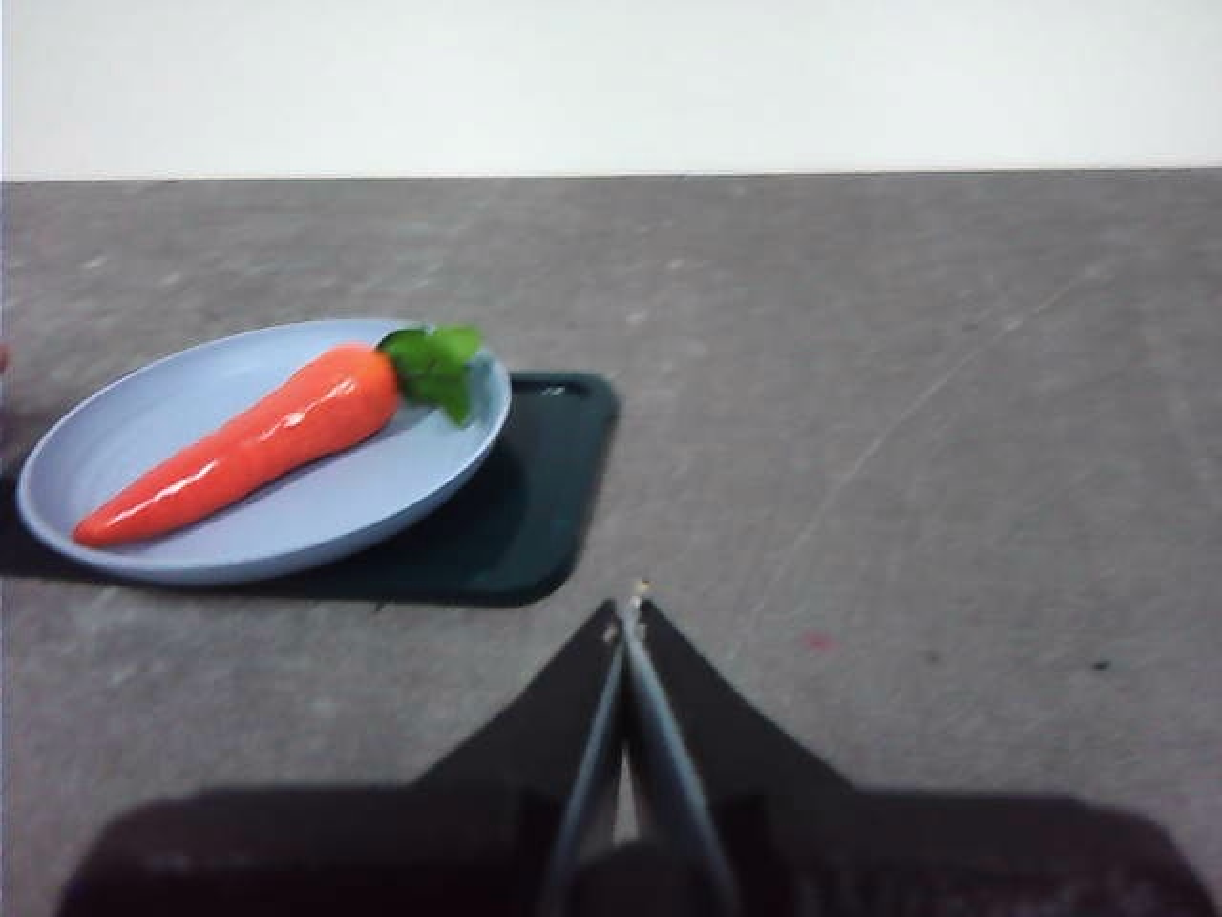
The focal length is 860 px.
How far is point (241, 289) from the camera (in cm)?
57.0
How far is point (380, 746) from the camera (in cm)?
27.0
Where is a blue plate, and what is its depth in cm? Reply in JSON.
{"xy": [174, 545], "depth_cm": 33.9}
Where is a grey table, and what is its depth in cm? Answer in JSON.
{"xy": [917, 383], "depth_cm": 43.1}
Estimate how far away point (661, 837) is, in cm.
9.9
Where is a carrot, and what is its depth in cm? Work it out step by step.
Location: (245, 449)
Edges: (128, 486), (471, 357)
Apparent size = sqrt((471 - 128)^2 + (486 - 357)^2) = 366 px
True size ≈ 14.6 cm
Distance from the camera = focal length * true size / apparent size = 860 * 14.6 / 366 = 34.3 cm
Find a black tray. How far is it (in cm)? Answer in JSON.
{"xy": [526, 518], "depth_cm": 34.9}
